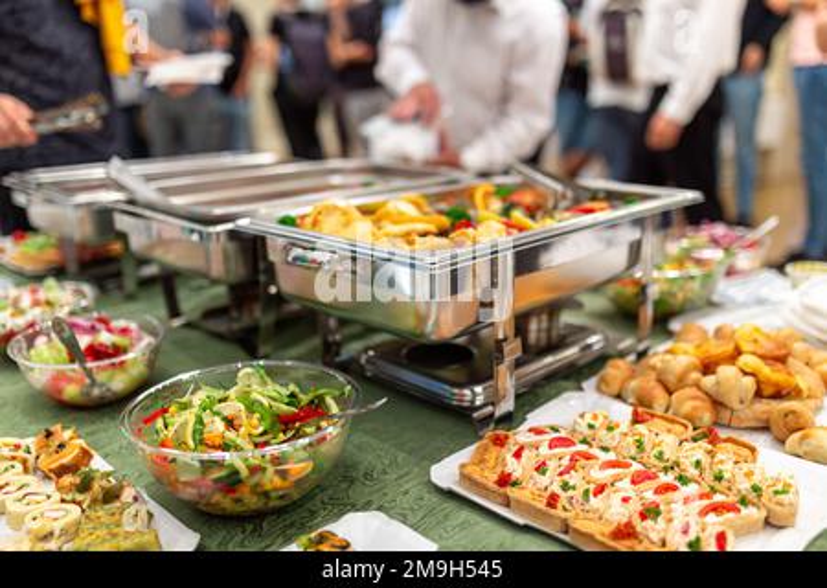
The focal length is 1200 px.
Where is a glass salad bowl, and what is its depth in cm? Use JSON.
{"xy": [243, 434], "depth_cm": 126.6}
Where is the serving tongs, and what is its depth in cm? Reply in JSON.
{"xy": [555, 186], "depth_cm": 171.6}
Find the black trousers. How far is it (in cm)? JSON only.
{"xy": [686, 157], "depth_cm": 316.4}
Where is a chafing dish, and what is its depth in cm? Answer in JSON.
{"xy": [467, 276], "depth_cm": 134.4}
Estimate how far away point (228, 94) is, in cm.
418.1
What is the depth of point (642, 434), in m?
1.335
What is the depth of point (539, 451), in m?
1.310
